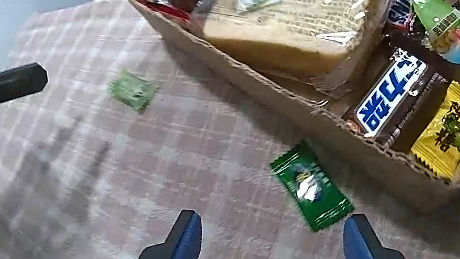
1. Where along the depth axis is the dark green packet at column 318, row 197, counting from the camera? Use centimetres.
The depth is 16.7 centimetres.
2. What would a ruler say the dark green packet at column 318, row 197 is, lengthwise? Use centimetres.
Somewhere around 4.7 centimetres.
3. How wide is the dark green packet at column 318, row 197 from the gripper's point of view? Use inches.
0.9 inches, roughly.
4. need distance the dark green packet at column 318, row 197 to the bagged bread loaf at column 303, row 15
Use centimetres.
Around 9.8 centimetres, point to point.
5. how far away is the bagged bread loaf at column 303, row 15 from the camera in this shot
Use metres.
0.164 metres.
